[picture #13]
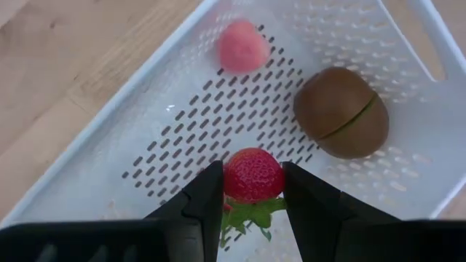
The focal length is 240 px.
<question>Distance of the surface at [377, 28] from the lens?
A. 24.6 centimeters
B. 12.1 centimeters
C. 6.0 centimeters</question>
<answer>B</answer>
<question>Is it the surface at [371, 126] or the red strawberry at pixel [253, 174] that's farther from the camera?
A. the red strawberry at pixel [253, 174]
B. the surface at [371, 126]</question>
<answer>B</answer>
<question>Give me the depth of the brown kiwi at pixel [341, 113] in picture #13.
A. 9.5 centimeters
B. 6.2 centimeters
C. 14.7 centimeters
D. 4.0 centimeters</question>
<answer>C</answer>
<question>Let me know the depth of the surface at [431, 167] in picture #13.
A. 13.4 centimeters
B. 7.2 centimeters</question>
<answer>A</answer>
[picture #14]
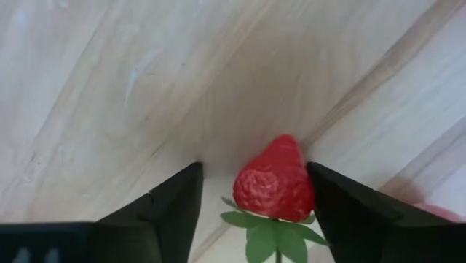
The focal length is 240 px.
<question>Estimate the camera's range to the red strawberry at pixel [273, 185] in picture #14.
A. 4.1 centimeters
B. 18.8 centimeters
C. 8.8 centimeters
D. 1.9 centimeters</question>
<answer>C</answer>
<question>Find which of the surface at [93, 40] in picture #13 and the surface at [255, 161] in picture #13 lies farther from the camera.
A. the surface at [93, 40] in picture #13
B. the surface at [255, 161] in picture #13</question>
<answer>A</answer>
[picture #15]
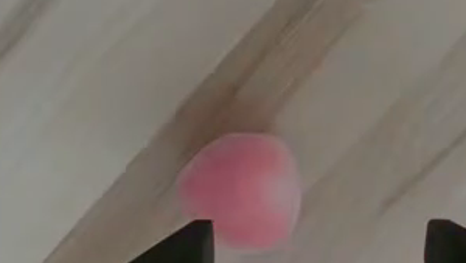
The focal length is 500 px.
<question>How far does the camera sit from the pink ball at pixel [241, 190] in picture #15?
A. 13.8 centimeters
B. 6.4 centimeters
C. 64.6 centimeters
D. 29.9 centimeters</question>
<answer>A</answer>
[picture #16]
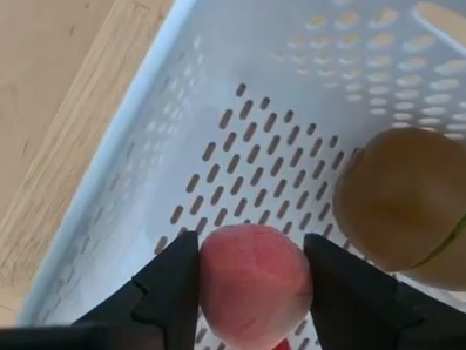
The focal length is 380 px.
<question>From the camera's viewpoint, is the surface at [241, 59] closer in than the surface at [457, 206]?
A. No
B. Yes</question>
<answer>A</answer>
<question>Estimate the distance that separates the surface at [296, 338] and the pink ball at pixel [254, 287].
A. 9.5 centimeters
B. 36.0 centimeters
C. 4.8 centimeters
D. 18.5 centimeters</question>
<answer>A</answer>
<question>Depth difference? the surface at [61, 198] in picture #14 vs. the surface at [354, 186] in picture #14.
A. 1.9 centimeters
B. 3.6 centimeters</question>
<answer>B</answer>
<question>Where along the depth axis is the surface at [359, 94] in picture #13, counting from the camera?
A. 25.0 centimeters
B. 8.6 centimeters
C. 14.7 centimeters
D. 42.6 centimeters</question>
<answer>C</answer>
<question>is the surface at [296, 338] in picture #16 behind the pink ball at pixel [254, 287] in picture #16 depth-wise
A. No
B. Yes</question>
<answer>B</answer>
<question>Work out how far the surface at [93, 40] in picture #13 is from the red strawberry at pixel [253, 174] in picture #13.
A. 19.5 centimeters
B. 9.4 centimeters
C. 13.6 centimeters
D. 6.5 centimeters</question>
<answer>C</answer>
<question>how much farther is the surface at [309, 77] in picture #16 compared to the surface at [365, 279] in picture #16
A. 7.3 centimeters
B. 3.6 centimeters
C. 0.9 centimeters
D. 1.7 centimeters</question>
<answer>A</answer>
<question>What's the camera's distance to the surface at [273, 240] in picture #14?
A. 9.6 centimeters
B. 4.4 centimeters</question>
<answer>A</answer>
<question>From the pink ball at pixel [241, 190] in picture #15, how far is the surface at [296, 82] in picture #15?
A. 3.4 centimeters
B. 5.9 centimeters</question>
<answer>A</answer>
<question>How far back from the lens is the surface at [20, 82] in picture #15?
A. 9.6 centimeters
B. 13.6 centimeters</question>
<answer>B</answer>
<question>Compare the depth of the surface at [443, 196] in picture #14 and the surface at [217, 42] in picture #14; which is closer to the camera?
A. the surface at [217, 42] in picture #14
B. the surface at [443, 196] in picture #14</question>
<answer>A</answer>
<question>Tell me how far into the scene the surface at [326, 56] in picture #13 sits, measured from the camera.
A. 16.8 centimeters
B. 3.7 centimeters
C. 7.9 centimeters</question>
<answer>A</answer>
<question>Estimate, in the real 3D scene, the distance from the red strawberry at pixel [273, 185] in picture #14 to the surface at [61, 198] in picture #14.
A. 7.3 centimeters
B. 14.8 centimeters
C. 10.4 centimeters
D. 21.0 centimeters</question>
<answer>C</answer>
